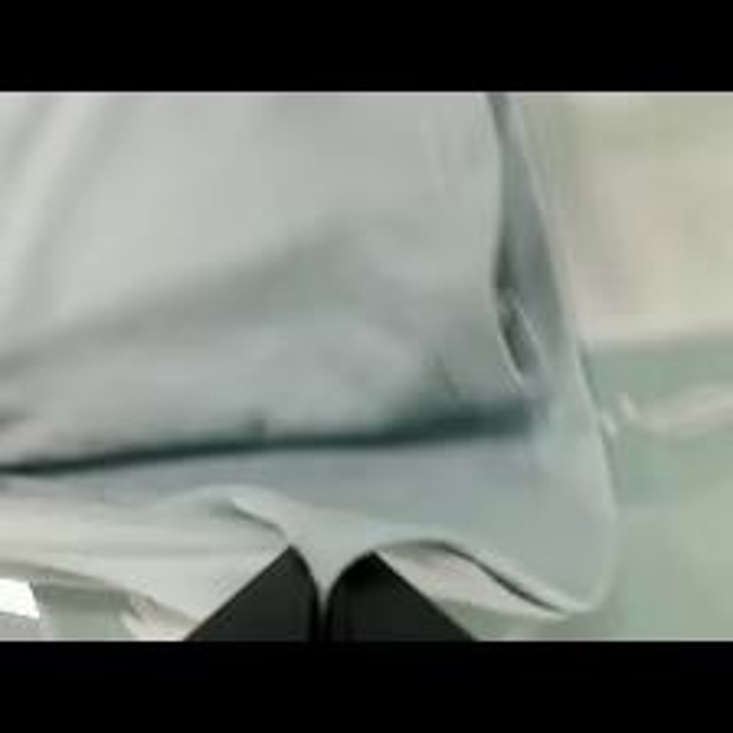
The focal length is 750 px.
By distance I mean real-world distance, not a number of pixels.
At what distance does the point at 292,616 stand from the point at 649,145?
139mm

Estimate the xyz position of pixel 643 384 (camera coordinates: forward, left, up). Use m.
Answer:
(0.201, -0.087, 0.006)

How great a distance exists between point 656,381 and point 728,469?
0.094 ft

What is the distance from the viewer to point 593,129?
0.616 feet

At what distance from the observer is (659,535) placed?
0.689 ft

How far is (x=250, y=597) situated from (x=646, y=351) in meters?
0.12

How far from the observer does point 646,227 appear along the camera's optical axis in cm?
18.8

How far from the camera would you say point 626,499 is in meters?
0.21

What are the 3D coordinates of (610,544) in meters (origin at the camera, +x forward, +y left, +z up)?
(0.220, -0.086, -0.040)

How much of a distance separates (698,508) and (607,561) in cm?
3.2

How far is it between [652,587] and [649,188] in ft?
0.36

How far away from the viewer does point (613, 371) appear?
0.671 ft

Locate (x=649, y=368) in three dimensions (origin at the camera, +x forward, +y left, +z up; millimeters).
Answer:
(198, -87, 10)

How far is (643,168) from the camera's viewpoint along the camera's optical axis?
184mm

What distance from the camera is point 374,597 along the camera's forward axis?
0.15 metres

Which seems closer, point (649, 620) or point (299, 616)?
point (299, 616)

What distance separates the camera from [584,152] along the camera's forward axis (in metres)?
0.19

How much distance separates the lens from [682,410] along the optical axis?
197 millimetres

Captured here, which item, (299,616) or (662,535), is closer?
(299,616)
